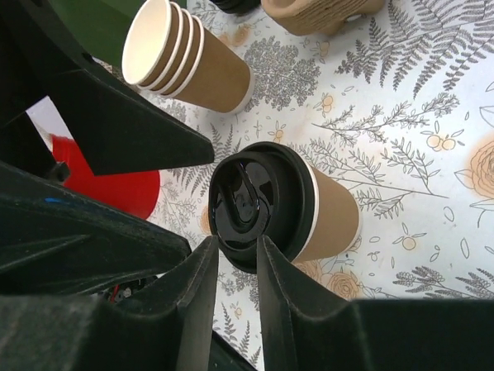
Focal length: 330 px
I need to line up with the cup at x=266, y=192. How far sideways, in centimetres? Right by 1.7 centimetres
